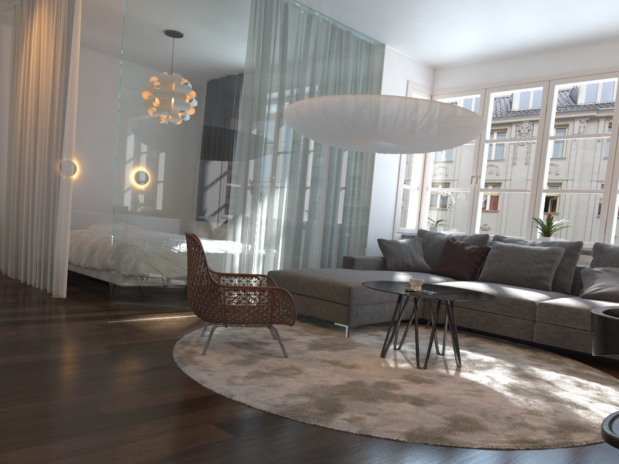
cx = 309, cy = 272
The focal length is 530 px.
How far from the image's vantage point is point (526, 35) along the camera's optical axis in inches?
200

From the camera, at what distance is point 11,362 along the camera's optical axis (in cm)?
272

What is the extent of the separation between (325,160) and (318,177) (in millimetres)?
197

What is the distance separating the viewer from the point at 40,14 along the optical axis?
482cm

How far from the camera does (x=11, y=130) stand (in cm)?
540

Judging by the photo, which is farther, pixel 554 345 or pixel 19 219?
pixel 19 219

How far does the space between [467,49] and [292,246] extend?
281 cm

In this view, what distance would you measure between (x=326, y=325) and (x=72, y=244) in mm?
2631

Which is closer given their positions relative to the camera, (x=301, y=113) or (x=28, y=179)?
(x=301, y=113)

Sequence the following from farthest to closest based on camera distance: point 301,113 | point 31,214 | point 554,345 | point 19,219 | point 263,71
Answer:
point 19,219 > point 31,214 > point 263,71 > point 554,345 > point 301,113

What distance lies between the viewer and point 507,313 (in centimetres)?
412

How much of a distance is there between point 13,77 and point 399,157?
162 inches

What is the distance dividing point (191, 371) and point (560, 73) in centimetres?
470

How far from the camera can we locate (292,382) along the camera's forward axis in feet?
9.08

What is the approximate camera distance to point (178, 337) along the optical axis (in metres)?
3.59

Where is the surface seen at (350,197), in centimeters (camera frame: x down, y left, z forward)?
(-77, -42, 556)

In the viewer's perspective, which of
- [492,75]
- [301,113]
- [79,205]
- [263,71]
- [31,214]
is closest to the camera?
[301,113]

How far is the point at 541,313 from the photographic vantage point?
3.93m

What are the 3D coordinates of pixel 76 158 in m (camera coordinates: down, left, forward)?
(-1.44, 2.95, 6.77)

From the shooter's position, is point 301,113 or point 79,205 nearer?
point 301,113

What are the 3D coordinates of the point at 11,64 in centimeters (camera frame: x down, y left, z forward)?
(-211, 303, 543)

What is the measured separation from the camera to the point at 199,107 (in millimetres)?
4190

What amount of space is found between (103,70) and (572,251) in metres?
5.92
